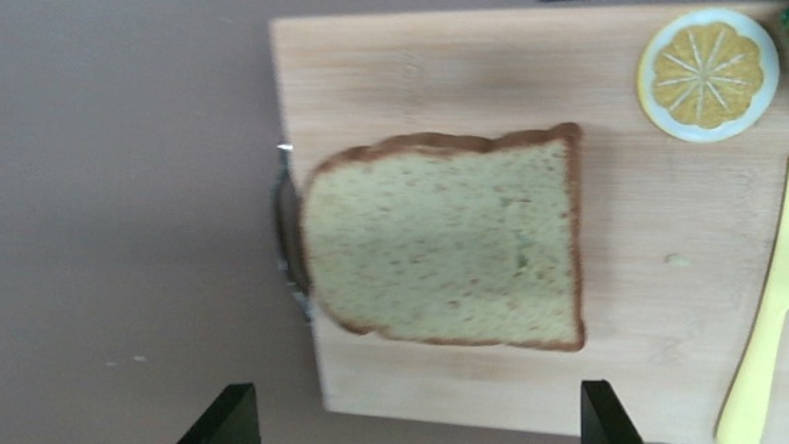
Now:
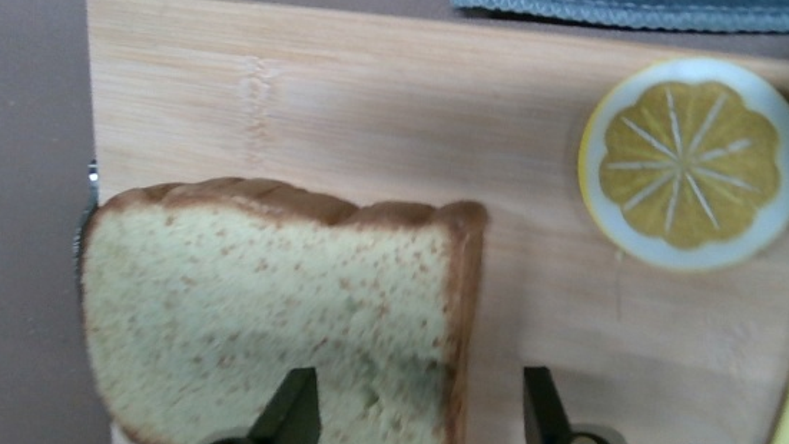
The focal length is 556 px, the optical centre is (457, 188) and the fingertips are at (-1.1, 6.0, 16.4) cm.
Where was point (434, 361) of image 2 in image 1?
[563, 227]
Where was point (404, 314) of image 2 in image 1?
[541, 201]
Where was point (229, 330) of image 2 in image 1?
[418, 236]
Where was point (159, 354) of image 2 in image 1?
[366, 264]
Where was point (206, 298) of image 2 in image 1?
[399, 218]
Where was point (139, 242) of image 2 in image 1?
[345, 190]
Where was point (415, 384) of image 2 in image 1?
[552, 245]
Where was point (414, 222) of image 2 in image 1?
[542, 140]
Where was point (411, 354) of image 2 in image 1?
[547, 226]
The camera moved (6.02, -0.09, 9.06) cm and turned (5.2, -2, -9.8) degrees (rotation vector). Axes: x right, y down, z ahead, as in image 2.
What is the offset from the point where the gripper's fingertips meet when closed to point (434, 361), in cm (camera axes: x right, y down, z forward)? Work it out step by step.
Match in image 1: (563, 227)
Lens distortion: small
Without the rotation = (563, 227) rotated by (-5.2, 2, 9.8) degrees = (572, 298)
Shift in x = 572 - 434 = 138 px
Pixels from centre = 572 - 457 = 115 px
Depth = (focal length * move right - pixels from centre * move ahead) / shift = (556 * 6.02 - 115 * 9.06) / 138 = (3347.12 - 1041.9) / 138 = 2305.22 / 138 = 16.7 cm
Right of the camera = (x - centre x) * depth / focal length = (434 - 457) * 16.7 / 556 = -0.7 cm
Down from the camera = (y - centre y) * depth / focal length = (361 - 188) * 16.7 / 556 = 5.2 cm
From the fingertips = (right, down, depth) - fingertips = (-0.7, 5.2, 16.7) - (-1.1, 6.0, 16.4) = (0.4, -0.8, 0.3) cm
Between the fingers? yes
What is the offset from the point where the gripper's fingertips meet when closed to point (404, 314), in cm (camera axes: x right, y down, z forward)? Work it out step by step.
Match in image 1: (541, 201)
Lens distortion: small
Without the rotation = (541, 201) rotated by (-5.2, 2, 9.8) degrees = (554, 268)
Shift in x = 554 - 404 = 150 px
Pixels from centre = 554 - 457 = 97 px
Depth = (focal length * move right - pixels from centre * move ahead) / shift = (556 * 6.02 - 97 * 9.06) / 150 = (3347.12 - 878.82) / 150 = 2468.3 / 150 = 16.5 cm
Right of the camera = (x - centre x) * depth / focal length = (404 - 457) * 16.5 / 556 = -1.6 cm
Down from the camera = (y - centre y) * depth / focal length = (314 - 188) * 16.5 / 556 = 3.7 cm
From the fingertips = (right, down, depth) - fingertips = (-1.6, 3.7, 16.5) - (-1.1, 6.0, 16.4) = (-0.5, -2.3, 0.1) cm
Between the fingers? no
